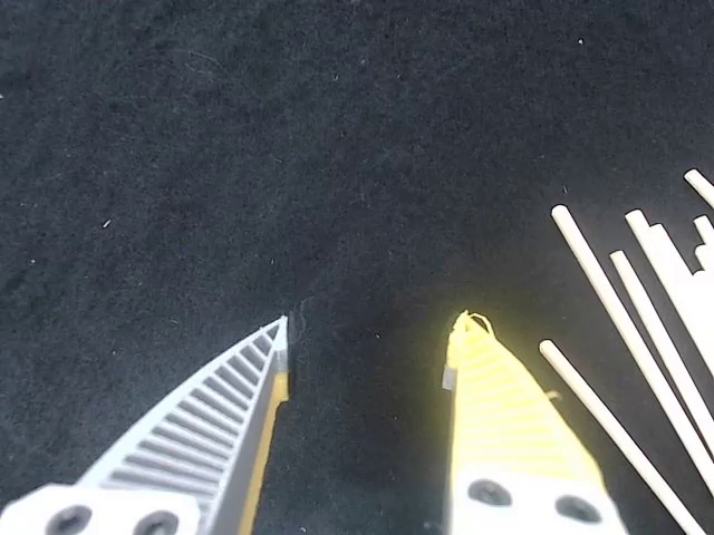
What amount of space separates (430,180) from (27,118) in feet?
0.458

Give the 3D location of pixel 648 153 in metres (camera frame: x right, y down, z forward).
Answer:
(0.117, -0.041, 0.195)

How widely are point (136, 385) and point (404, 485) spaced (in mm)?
96

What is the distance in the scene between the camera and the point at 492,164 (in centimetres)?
18.8

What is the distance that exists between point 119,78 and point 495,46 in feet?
0.446

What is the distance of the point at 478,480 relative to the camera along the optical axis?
7.9 cm

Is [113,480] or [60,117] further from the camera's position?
[60,117]

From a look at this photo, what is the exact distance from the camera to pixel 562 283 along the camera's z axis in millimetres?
187

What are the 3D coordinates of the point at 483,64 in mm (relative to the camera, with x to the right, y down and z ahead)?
(52, -73, 190)

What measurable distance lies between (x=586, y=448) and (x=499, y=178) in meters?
0.103

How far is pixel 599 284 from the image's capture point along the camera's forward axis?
0.616ft

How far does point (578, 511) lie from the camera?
0.250 ft

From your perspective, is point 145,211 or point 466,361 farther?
point 145,211

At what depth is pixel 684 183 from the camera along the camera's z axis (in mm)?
196

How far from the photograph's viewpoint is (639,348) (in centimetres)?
18.7

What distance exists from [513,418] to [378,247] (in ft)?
0.300

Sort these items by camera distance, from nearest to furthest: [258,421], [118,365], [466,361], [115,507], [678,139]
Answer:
[115,507], [258,421], [466,361], [118,365], [678,139]

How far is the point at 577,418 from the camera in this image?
18.5 centimetres

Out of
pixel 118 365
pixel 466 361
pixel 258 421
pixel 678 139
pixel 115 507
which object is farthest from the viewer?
pixel 678 139

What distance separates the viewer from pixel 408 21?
7.38 inches

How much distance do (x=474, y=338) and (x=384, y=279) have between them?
0.057 metres

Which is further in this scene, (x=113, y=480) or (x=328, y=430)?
(x=328, y=430)

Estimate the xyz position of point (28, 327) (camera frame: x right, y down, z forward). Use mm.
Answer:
(-103, 22, 166)
